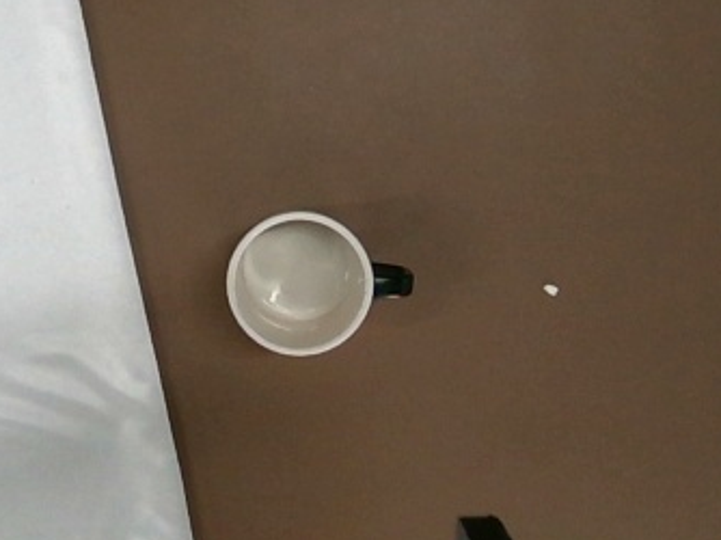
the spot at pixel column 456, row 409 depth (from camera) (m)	0.651
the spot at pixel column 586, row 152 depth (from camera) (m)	0.629
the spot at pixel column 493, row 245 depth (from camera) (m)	0.634
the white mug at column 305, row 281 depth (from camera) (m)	0.627
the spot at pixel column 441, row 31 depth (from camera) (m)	0.608
